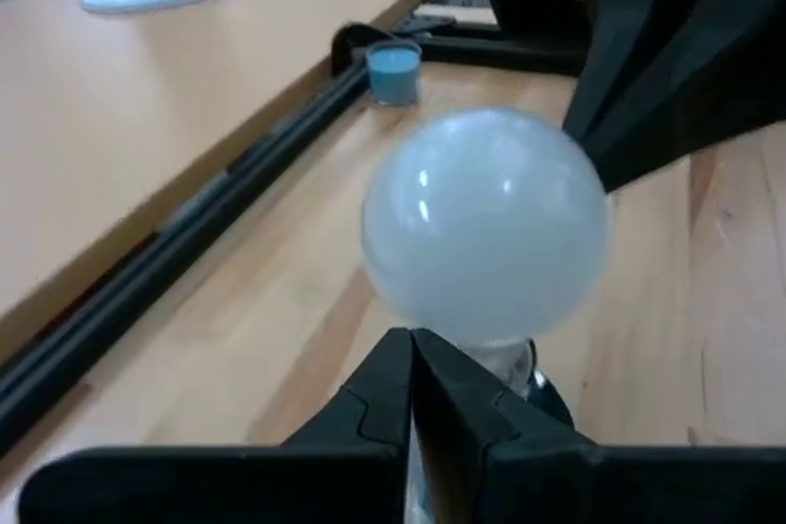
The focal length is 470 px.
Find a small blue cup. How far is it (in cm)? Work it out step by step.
Pixel: (393, 70)
Opposite edges: (368, 73), (418, 73)
Apparent span = 418 − 368 = 50 px
Actual span ≈ 4.5 cm
Distance from the camera = focal length × actual span ÷ apparent span = 470 × 4.5 ÷ 50 = 42.3 cm
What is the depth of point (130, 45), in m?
0.62
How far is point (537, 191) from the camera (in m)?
0.11
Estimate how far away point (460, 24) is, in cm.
53.1
